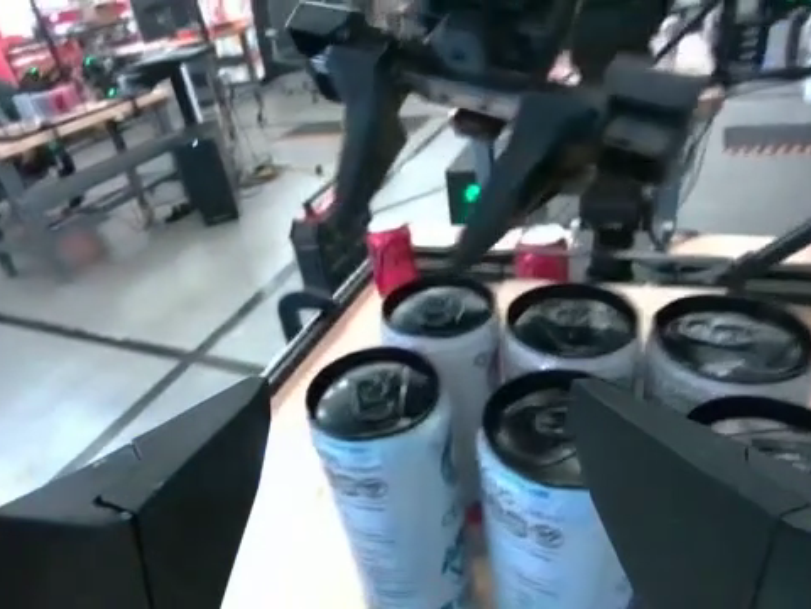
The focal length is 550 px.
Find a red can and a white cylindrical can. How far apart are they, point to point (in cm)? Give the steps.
Red can: at (394, 264), depth ≈ 80.2 cm
White cylindrical can: at (570, 320), depth ≈ 22.8 cm
Offset across the image ≈ 8.9 cm
Depth offset = 80.2 − 22.8 = 57.4 cm
Total distance = √(offset across the image² + depth offset²) = √(8.9² + 57.4²) = 58.1 cm
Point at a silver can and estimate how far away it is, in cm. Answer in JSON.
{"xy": [732, 347], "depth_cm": 19.7}
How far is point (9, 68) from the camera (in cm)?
347.9
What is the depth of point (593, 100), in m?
0.196
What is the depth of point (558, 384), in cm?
19.7
